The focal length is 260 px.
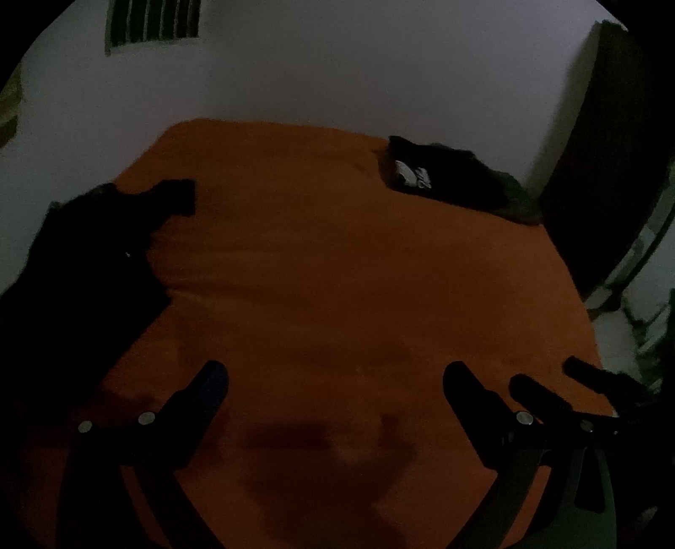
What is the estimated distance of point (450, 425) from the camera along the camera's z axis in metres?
0.290

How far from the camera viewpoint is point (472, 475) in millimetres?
242

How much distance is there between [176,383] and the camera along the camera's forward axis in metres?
0.257

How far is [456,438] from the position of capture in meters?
0.278
